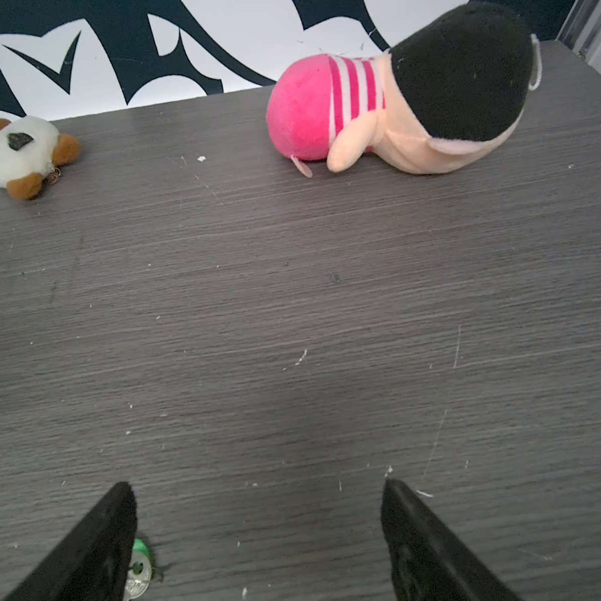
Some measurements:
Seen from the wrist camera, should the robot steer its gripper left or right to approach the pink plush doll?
Right
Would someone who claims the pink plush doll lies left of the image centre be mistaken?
Yes
